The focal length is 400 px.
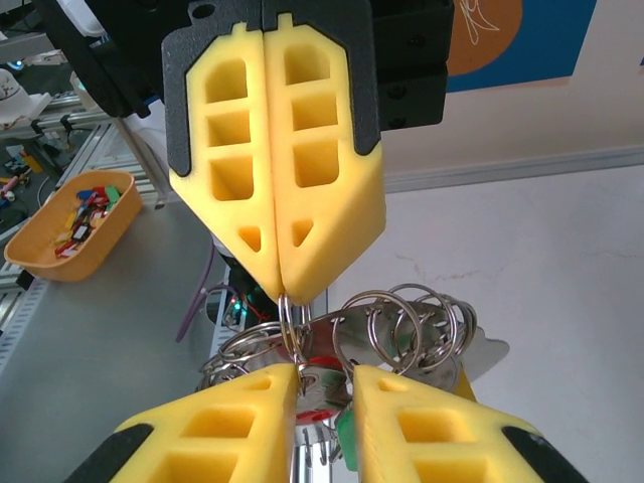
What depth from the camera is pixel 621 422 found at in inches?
17.24

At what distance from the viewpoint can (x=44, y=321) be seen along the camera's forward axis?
2.142 feet

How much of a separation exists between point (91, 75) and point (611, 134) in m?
0.886

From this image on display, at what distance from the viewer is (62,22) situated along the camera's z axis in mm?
337

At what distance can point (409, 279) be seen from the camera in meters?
0.604

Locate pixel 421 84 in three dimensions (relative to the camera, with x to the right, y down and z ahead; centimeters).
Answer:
(3.4, -5.3, 13.3)

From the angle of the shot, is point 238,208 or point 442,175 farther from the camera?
point 442,175

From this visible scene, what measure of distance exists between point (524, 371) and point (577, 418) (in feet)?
0.227

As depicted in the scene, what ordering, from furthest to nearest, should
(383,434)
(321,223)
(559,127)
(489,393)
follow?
(559,127)
(489,393)
(321,223)
(383,434)

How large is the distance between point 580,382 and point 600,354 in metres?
0.050

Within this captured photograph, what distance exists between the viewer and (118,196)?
0.806 m

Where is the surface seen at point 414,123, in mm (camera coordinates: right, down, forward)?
(35, -44, 148)

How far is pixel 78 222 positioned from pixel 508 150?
873 millimetres

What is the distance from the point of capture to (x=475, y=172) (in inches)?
30.17

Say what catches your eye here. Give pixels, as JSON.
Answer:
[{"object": "bunched rings", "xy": [401, 319]}, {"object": "teal tag", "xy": [347, 434]}, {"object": "key", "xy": [318, 413]}]

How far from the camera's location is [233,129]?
9.5cm

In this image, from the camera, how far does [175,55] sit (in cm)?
9.6

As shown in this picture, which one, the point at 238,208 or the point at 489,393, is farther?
the point at 489,393
